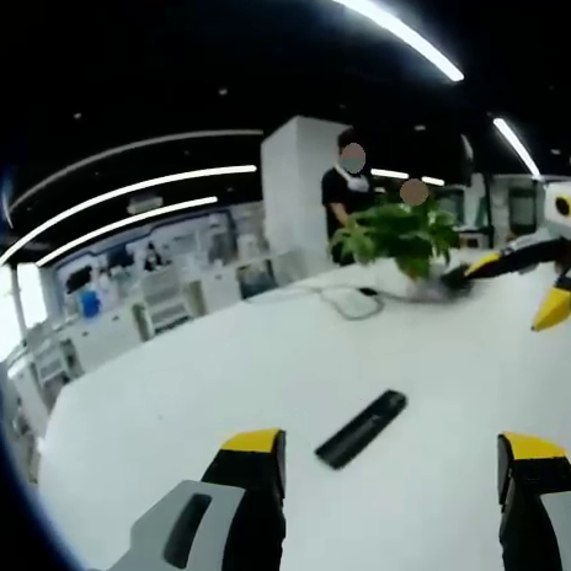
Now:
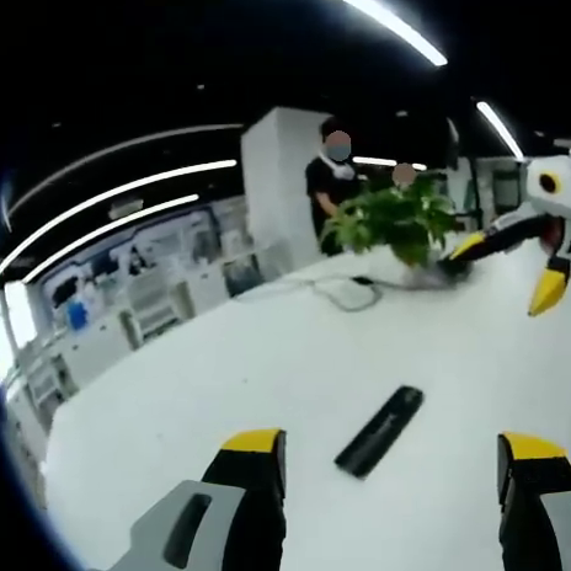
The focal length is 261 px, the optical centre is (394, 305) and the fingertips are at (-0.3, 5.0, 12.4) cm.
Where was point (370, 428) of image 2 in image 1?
[352, 426]
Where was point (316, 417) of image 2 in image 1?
[306, 413]
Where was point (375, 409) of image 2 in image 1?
[360, 409]
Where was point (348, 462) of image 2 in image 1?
[328, 454]
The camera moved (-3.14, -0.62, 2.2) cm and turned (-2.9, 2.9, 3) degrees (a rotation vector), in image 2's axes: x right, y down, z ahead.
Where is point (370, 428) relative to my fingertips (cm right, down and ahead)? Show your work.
Same point in image 1: (352, 426)
Lens distortion: small
Without the rotation = (352, 426) rotated by (2.9, -2.9, -3) degrees = (345, 414)
Disparity in x = 345 - 370 = -25 px
Pixels from centre = 345 - 394 = -49 px
Depth = (focal length · move right - pixels from centre · move ahead) / disparity = (261 · (-3.14) - (-49) · 2.2) / (-25) = (-819.54 - (-107.8)) / (-25) = -711.74 / (-25) = 28.5 cm
Right of the camera ≈ -2.8 cm
Down from the camera ≈ 14.7 cm
From the fingertips = (right, down, depth) - fingertips = (-2.8, 14.7, 28.5) - (-0.3, 5.0, 12.4) = (-2.5, 9.7, 16.1) cm
Is that point where the fingertips would close? no
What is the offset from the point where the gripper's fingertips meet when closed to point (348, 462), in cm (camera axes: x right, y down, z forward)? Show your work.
Same point in image 1: (328, 454)
Lens distortion: too large to triangulate
Estimated depth ≈ 24.2 cm
Right of the camera ≈ -4.9 cm
Down from the camera ≈ 16.9 cm
From the fingertips = (right, down, depth) - fingertips = (-4.9, 16.9, 24.2) - (-0.3, 5.0, 12.4) = (-4.6, 11.9, 11.8) cm
Is that point where the fingertips would close? no
